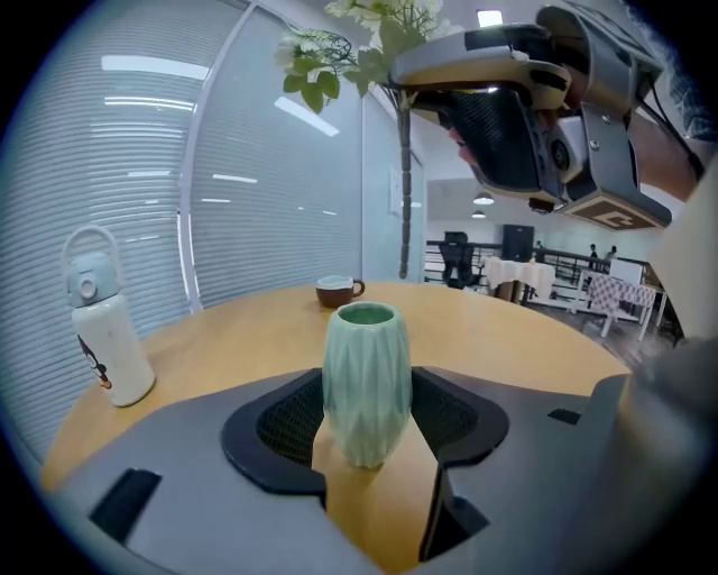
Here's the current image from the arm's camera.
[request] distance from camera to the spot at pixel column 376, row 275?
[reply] 157.5 cm
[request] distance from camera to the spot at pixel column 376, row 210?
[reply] 141.9 cm
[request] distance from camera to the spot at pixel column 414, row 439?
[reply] 11.4 cm
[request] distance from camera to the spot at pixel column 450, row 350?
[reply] 24.3 cm
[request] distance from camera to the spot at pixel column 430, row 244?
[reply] 345.6 cm
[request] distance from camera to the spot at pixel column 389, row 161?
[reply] 149.8 cm
